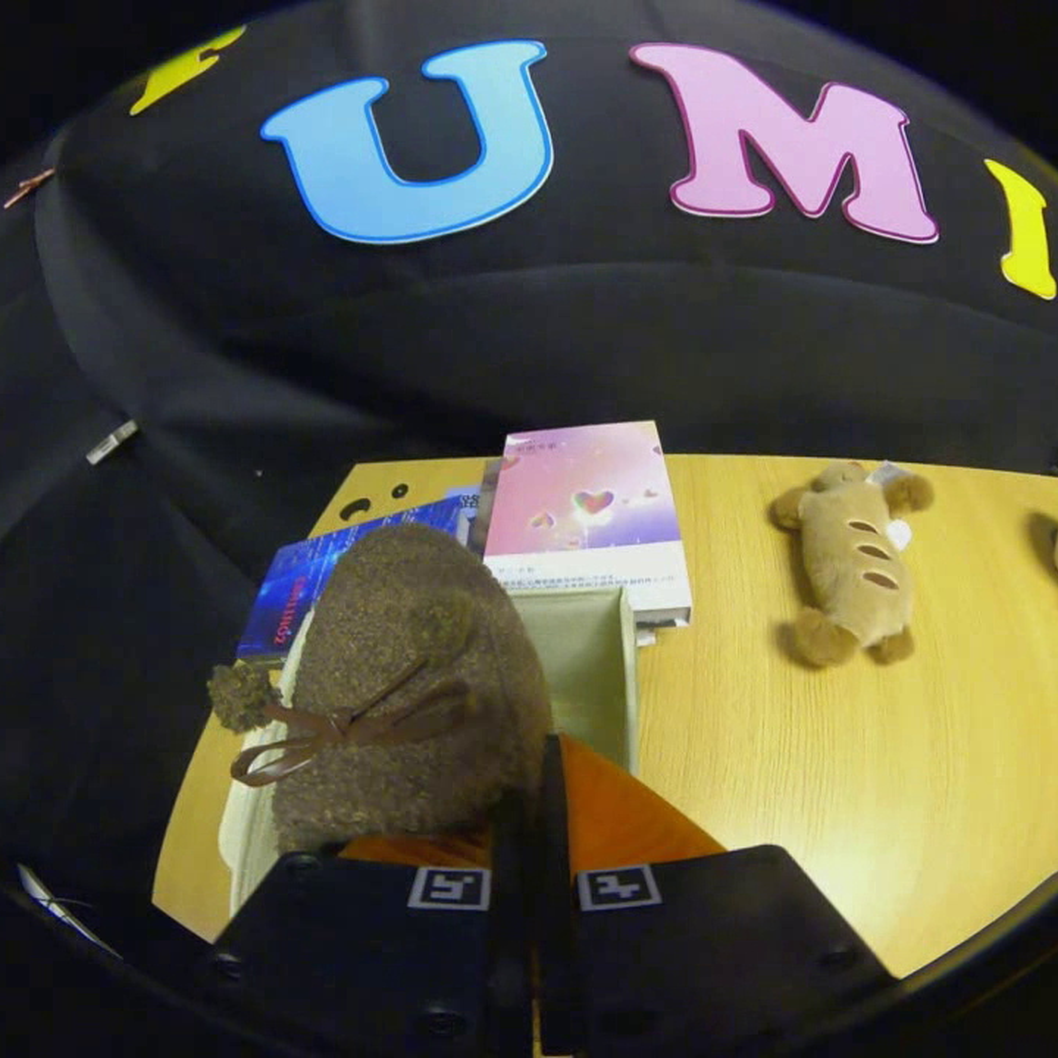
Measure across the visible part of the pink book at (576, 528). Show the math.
Physical size ≈ 15.9 cm
Edge pixels: (486, 536), (678, 521)
Apparent size = √((678 − 486)² + (536 − 521)²) = 193 px
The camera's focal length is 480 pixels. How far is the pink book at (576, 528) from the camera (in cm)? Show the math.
Distance from the camera = focal length × physical size ÷ apparent size = 480 × 15.9 ÷ 193 = 39.5 cm
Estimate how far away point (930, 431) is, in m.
0.524
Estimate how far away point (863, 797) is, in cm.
26.0
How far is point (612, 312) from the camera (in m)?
0.494
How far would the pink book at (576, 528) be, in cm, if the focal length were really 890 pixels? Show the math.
Distance from the camera = focal length × physical size ÷ apparent size = 890 × 15.9 ÷ 193 = 73.3 cm
